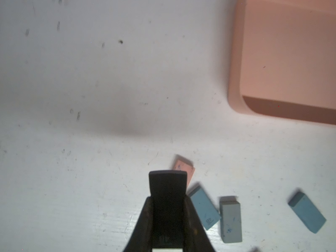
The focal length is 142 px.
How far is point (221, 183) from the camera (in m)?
0.192
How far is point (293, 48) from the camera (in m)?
0.211
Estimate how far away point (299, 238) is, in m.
0.196
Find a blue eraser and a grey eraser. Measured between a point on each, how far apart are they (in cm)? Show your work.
Blue eraser: pixel (203, 207), depth ≈ 17.8 cm
Grey eraser: pixel (231, 219), depth ≈ 18.0 cm
Offset across the image ≈ 3.9 cm
Depth offset = 18.0 − 17.8 = 0.2 cm
Total distance = √(offset across the image² + depth offset²) = √(3.9² + 0.2²) = 3.9 cm
